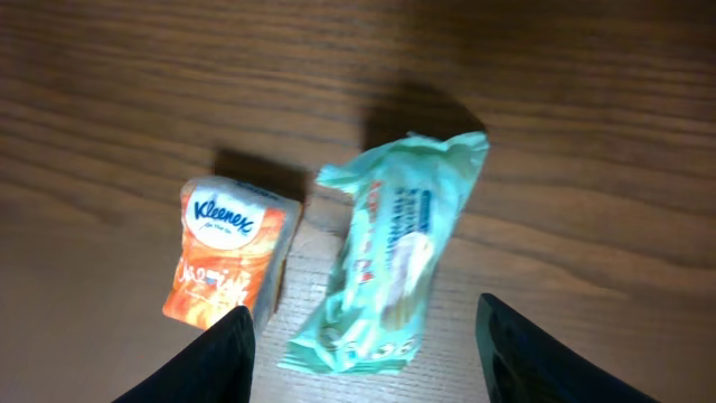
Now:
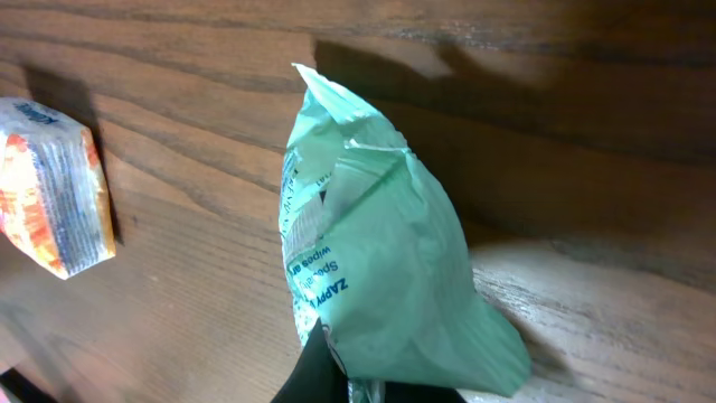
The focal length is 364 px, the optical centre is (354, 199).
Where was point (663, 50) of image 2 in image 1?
[710, 179]
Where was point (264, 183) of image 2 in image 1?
[482, 243]
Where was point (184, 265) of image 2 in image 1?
hidden
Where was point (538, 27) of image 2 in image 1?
[663, 166]
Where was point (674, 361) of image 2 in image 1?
out of view
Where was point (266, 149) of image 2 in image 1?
[491, 220]
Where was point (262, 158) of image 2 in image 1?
[485, 226]
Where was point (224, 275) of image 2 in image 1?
hidden
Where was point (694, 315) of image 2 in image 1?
out of view
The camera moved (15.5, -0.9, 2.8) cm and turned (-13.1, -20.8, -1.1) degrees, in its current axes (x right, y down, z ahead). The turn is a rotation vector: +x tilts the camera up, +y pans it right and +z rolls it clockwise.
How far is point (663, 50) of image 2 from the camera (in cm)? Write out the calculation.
In image 1: (710, 179)
Lens distortion: small
Without the rotation = (710, 179) rotated by (13.1, 20.8, 1.1) degrees = (1185, 59)
Parallax in x = 1185 - 663 = 522 px
Pixels from centre = 1185 - 354 = 831 px
Depth = (focal length * move right - pixels from centre * move ahead) / parallax = (364 * 15.5 - 831 * 2.8) / 522 = (5642 - 2326.8) / 522 = 3315.2 / 522 = 6.4 cm
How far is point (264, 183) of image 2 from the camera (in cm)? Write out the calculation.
In image 1: (482, 243)
Lens distortion: small
Without the rotation = (482, 243) rotated by (13.1, 20.8, 1.1) degrees = (661, 163)
Parallax in x = 661 - 264 = 397 px
Pixels from centre = 661 - 354 = 307 px
Depth = (focal length * move right - pixels from centre * move ahead) / parallax = (364 * 15.5 - 307 * 2.8) / 397 = (5642 - 859.6) / 397 = 4782.4 / 397 = 12.0 cm
